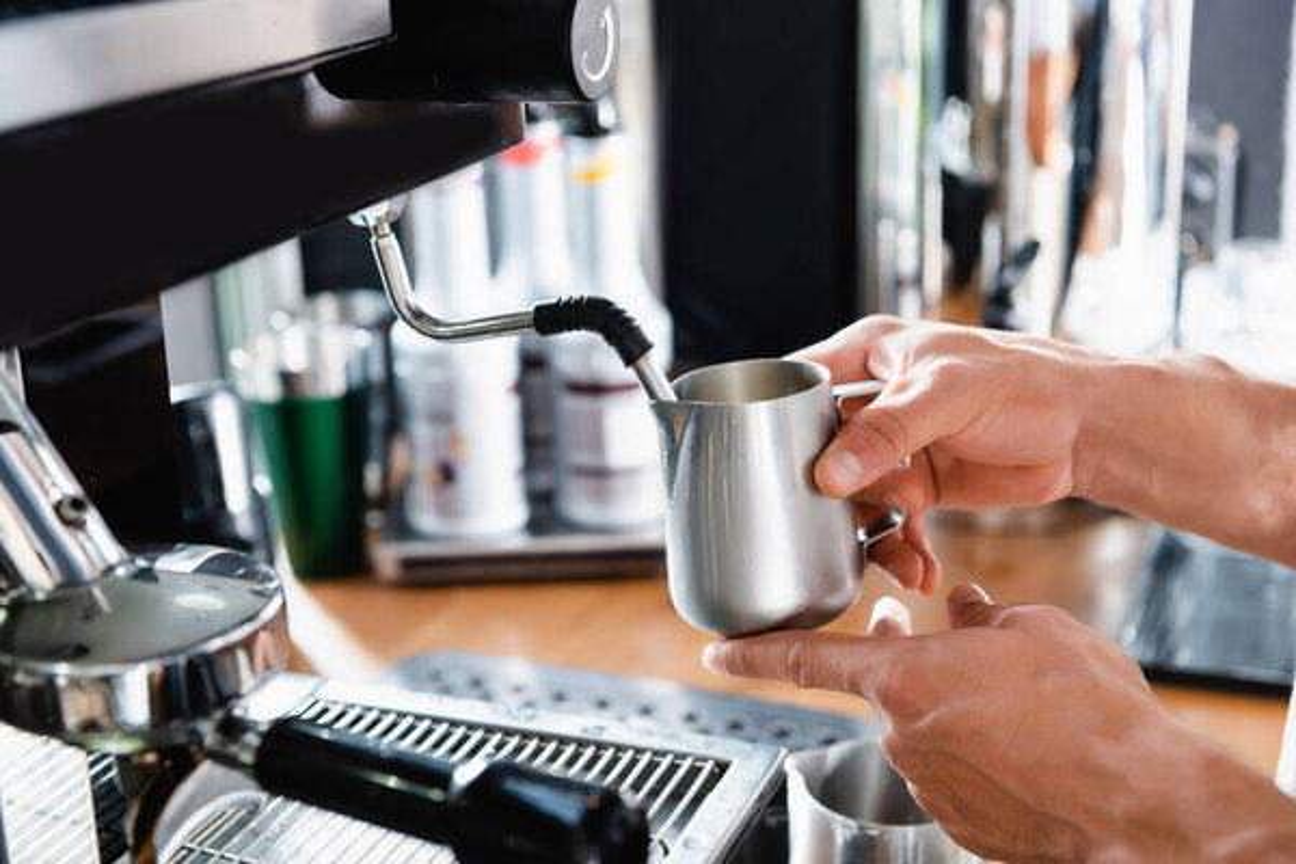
Operator: What's the extra depth of pixel (1193, 474) beyond the steam wand seen at (510, 322)?
Options: 37cm | 24cm
Robot: 24cm
Operator: what depth is the blurred bottle seen at (584, 359) at
Options: 46cm | 83cm | 261cm | 147cm
Robot: 147cm
Operator: Which would the camera see as farther away: the green tumbler or the stainless steel pitcher seen at (759, 500)?
Options: the stainless steel pitcher | the green tumbler
Robot: the green tumbler
Operator: Find the distance between pixel (1191, 331) and the camera.
Options: 90cm | 165cm | 302cm
Robot: 165cm
Operator: What's the z-distance of pixel (299, 489) from the camera?
Options: 77cm | 150cm
Robot: 150cm
Operator: So how far away from us is pixel (415, 558) in this picture?
Options: 150cm | 97cm
Robot: 150cm
Operator: Please compute the straight-line distance between the blurred bottle seen at (584, 359) and the stainless steel pitcher seen at (759, 500).
Options: 48cm | 29cm
Robot: 48cm
